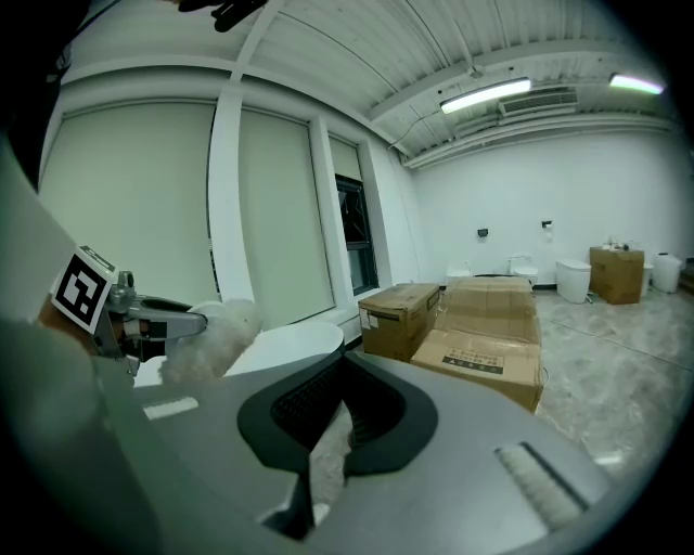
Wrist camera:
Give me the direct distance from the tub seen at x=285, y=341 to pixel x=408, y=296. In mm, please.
980 mm

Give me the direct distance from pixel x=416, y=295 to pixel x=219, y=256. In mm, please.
1445 mm

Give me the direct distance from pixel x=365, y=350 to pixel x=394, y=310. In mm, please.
553 mm

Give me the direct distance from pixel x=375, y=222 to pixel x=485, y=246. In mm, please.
1954 mm

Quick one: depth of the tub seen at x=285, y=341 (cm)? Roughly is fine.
93 cm

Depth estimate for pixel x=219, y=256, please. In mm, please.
862 mm

